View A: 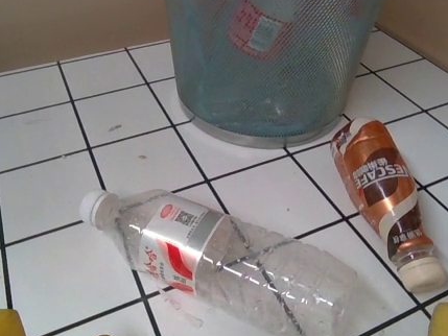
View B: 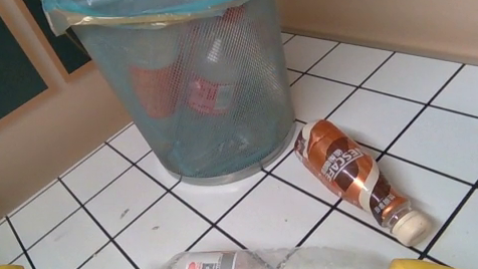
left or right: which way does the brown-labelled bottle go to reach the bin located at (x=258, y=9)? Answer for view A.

left

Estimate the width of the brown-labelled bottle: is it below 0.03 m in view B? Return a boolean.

false

